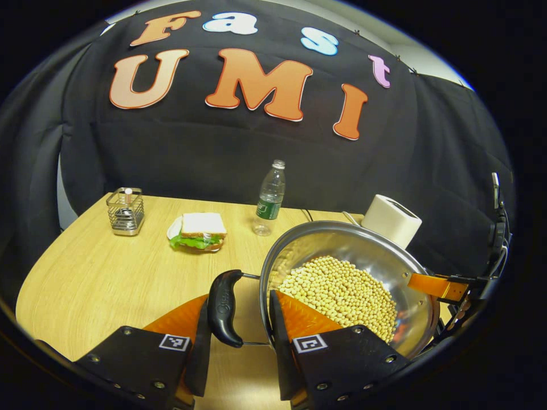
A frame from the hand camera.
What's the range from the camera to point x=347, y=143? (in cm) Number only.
71.1
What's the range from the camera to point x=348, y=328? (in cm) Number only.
7.0
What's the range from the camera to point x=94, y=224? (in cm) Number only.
30.7
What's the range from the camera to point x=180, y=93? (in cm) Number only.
45.5
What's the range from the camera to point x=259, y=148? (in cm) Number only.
64.3
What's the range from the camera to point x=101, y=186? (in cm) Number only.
53.2
